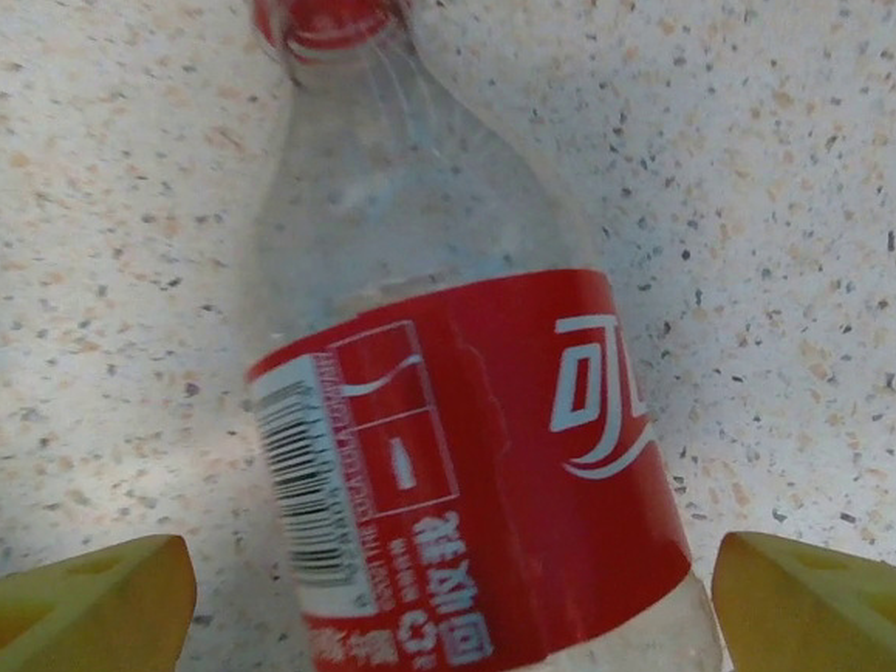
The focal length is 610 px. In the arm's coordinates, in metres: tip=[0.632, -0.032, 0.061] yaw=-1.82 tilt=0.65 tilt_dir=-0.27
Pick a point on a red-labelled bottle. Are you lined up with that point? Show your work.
Red-labelled bottle: at (483, 536)
Where the gripper would land if it went straight down: (452, 565)
Offset right in the image ≈ 0.004 m
Offset up in the image ≈ 0.006 m
Image right, in the arm's axes = (cos(yaw), sin(yaw)) = (cos(-1.82), sin(-1.82)) = (-0.247, -0.969)
Image up, in the arm's axes = (-sin(yaw), cos(yaw)) = (0.969, -0.247)
Move = offset right × image right + offset up × image up = 0.004 × (-0.247, -0.969) + 0.006 × (0.969, -0.247) = (0.005, -0.005) m
Goal = tip + move = (0.632, -0.032) + (0.005, -0.005) = (0.637, -0.037) m
Length of the move = √(0.005² + (-0.005)²) = 0.007 m
Lined up (within 0.02 m)? 0.007 < 0.02, so yes
